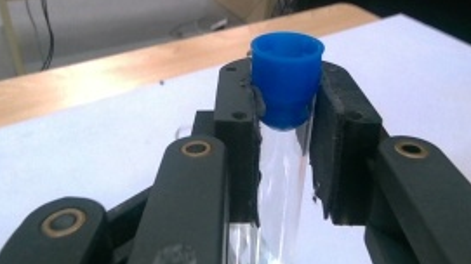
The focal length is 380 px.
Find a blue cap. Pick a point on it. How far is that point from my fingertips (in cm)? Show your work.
Where the fingertips would meet: pixel (274, 93), depth ≈ 11.2 cm
Blue cap: pixel (291, 84), depth ≈ 9.2 cm
Forward = object depth - fingertip depth = 9.2 - 11.2 = -2.0 cm
Right of the fingertips ≈ 0.2 cm
Down from the fingertips ≈ -0.3 cm
Distance = √(forward² + right² + down²) = √((-2.0)² + 0.2² + (-0.3)²) = 2.0 cm
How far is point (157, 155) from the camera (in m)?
0.287
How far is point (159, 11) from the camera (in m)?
2.085
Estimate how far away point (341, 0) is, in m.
1.454
